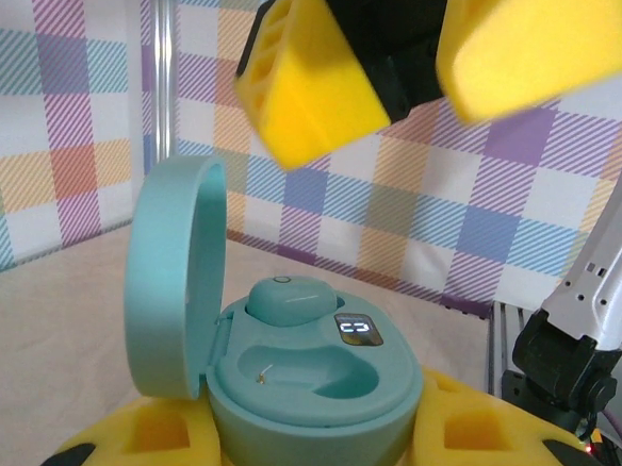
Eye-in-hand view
Query: Please tell me whether the spot at x=535, y=309 or the open charging case at x=330, y=402 is farther from the camera.
Result: the spot at x=535, y=309
Query: Any idea how far the open charging case at x=330, y=402 is from the spot at x=535, y=309 (inches)? Roughly is fine.
Result: approx. 31 in
Query: How far away does the spot at x=333, y=101 sit from the point where this was shot (inches)? Roughly is fine.
Result: approx. 5 in
Query: Depth comparison between the spot at x=474, y=431 and the spot at x=540, y=386: which is farther?
Result: the spot at x=540, y=386
